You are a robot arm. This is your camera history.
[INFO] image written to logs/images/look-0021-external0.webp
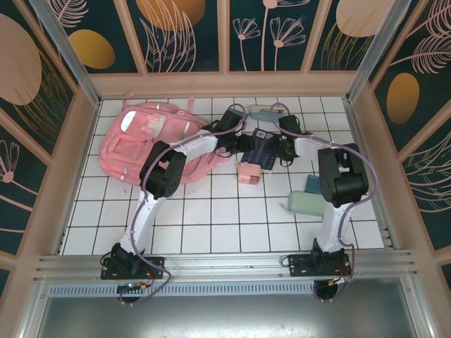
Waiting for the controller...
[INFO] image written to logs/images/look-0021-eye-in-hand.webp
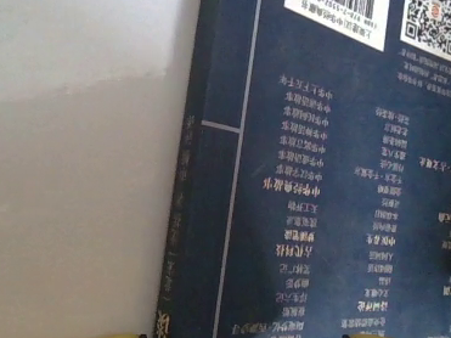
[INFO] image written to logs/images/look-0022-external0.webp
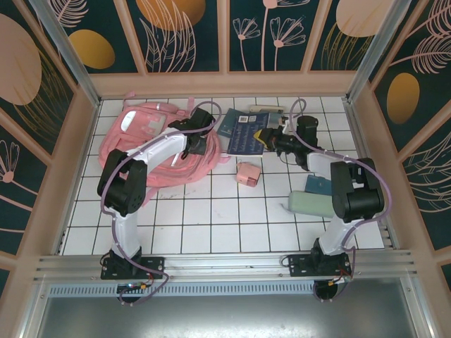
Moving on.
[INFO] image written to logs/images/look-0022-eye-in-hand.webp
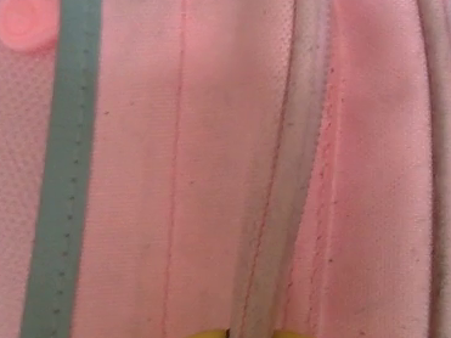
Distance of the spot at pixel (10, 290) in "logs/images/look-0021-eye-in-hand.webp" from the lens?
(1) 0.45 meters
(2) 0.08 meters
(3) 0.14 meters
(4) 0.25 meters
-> (2)
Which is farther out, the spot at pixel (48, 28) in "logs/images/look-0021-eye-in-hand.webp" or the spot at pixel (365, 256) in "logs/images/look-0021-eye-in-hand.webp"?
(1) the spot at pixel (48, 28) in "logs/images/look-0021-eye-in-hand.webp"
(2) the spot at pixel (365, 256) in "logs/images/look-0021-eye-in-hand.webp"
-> (2)
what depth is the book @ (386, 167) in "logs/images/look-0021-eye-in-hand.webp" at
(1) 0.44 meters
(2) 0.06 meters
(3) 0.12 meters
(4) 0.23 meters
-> (3)
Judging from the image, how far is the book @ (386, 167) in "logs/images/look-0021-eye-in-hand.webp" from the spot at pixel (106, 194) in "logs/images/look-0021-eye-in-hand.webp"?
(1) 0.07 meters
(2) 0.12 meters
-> (1)
